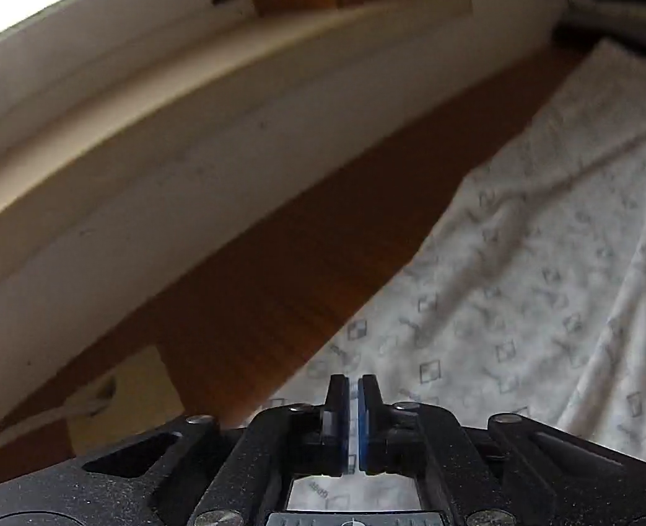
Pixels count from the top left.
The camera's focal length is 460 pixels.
depth from camera for the spot at (538,31)
(A) 279mm
(B) 467mm
B
From the camera's viewpoint, is the patterned garment near (592,296) closer in than the spot at (377,254)?
(A) No
(B) Yes
B
Need the closer of the windowsill near (220,54) and the spot at (588,77) to the camera.
(A) the spot at (588,77)
(B) the windowsill near (220,54)
B
how far is it the spot at (588,77) to the windowsill near (220,54)
(A) 338mm
(B) 169mm
A
Would you say the spot at (142,124) is behind the spot at (400,438), depth-wise, from the camera's view?
(A) Yes
(B) No
A
